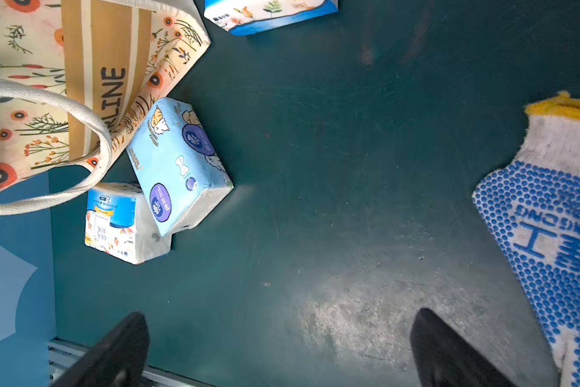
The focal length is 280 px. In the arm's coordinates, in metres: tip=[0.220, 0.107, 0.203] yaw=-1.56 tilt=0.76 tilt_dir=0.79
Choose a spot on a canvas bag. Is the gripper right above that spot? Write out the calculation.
Canvas bag: at (1, 40)
Where the gripper would land: (394, 241)
Gap right in the image ≈ -0.303 m
Gap up in the image ≈ 0.172 m
Image right, in the arm's axes = (cos(yaw), sin(yaw)) = (cos(-1.56), sin(-1.56)) = (0.011, -1.000)
Image up, in the arm's axes = (-sin(yaw), cos(yaw)) = (1.000, 0.011)
Move = gap right × image right + gap up × image up = -0.303 × (0.011, -1.000) + 0.172 × (1.000, 0.011) = (0.169, 0.305) m
New position = tip + move = (0.220, 0.107) + (0.169, 0.305) = (0.389, 0.412) m
Distance to move = √(0.169² + 0.305²) = 0.349 m
Lined up (within 0.02 m)? 0.349 ≥ 0.02, so no
